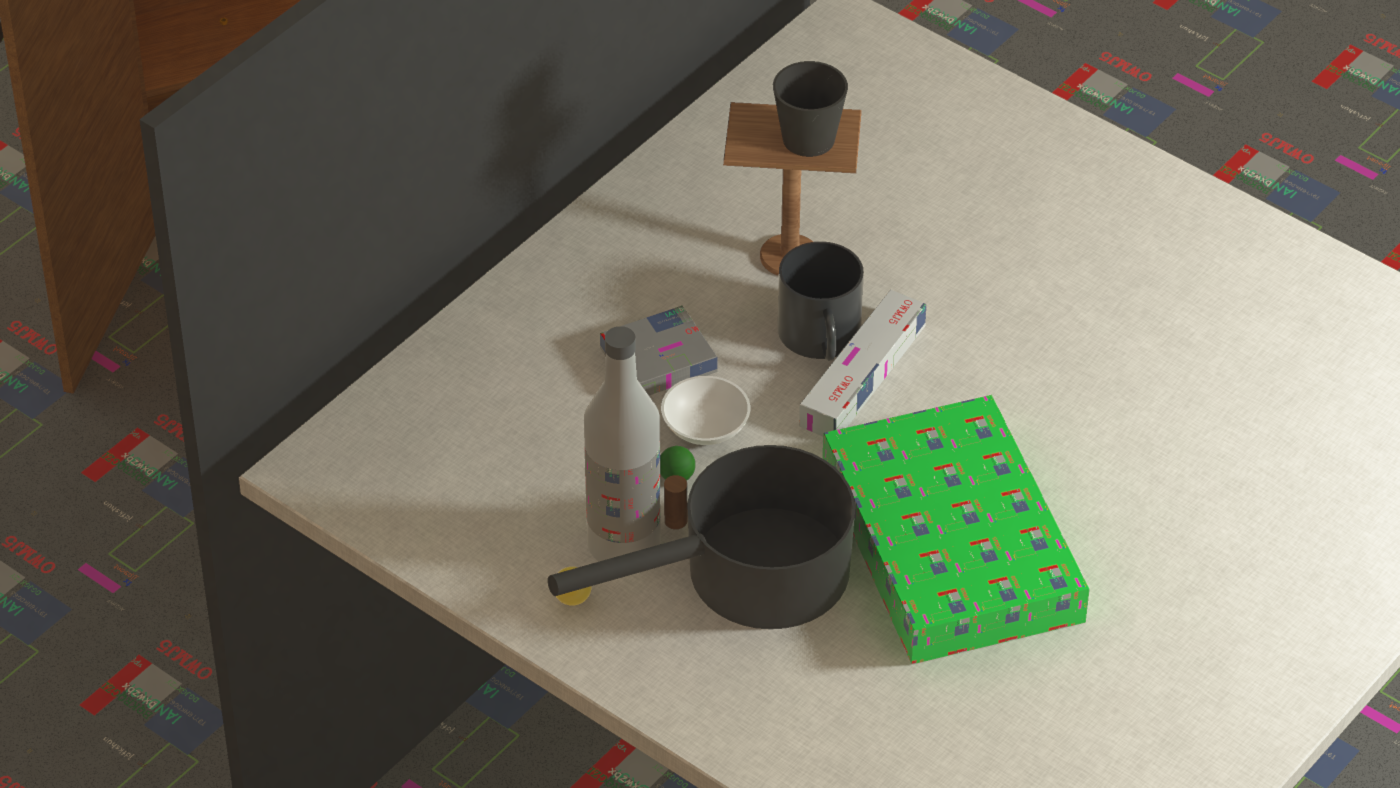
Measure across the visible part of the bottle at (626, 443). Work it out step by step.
Physical size ≈ 7.5 cm
Edge pixels: (584, 443), (659, 443)
Size in pixels = 659 - 584 = 75 px
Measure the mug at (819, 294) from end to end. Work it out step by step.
Physical size ≈ 12.9 cm
Edge pixels: (817, 358), (822, 241)
Size in pixels = sqrt((822 - 817)^2 + (358 - 241)^2) = 117 px
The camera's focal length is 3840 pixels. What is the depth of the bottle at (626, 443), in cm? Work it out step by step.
Depth = focal length * physical size / size in pixels = 3840 * 7.5 / 75 = 384.0 cm
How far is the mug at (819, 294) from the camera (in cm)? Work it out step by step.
Depth = focal length * physical size / size in pixels = 3840 * 12.9 / 117 = 423.4 cm
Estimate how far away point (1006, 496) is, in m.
3.95
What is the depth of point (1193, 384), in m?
4.14
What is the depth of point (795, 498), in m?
3.99
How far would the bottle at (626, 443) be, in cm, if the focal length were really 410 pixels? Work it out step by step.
Depth = focal length * physical size / size in pixels = 410 * 7.5 / 75 = 41.0 cm
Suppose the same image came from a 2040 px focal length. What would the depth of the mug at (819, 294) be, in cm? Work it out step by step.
Depth = focal length * physical size / size in pixels = 2040 * 12.9 / 117 = 224.9 cm
